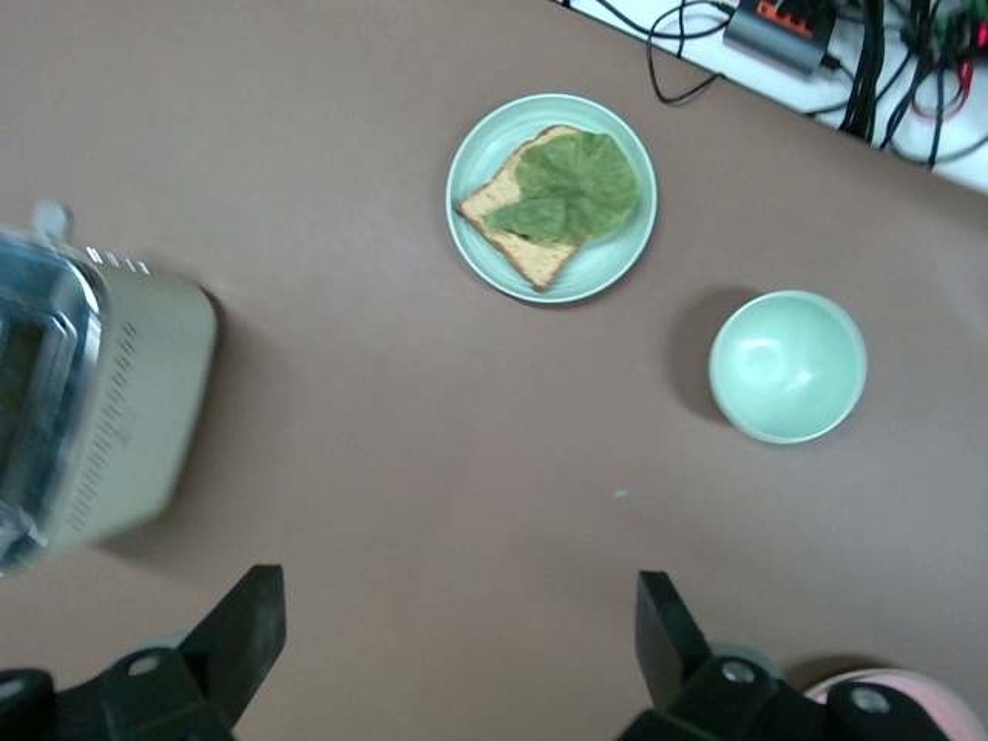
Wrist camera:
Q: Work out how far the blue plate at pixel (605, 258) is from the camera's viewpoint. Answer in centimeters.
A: 57 cm.
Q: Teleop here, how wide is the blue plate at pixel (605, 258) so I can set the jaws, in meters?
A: 0.20 m.
